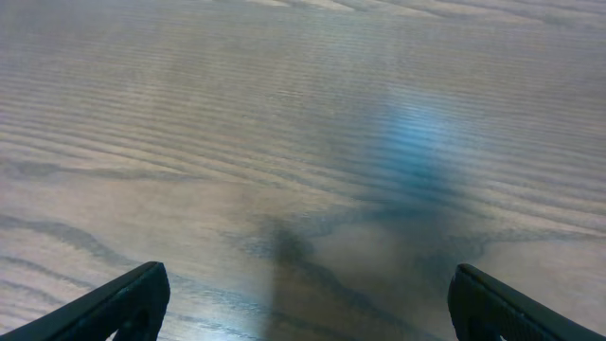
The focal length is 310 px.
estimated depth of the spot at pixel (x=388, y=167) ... 20.7cm
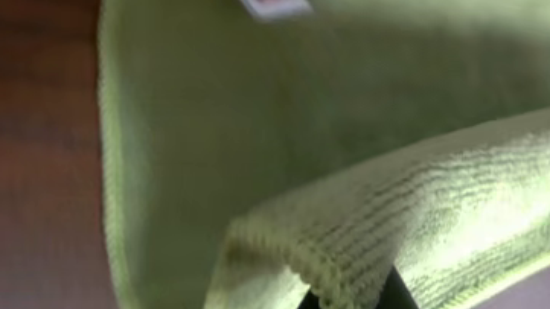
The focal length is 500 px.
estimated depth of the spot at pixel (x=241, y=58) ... 18.1cm
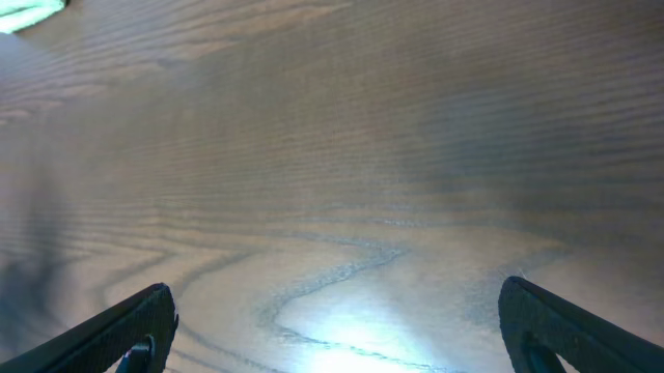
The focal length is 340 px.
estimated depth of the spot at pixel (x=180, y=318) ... 26.5cm
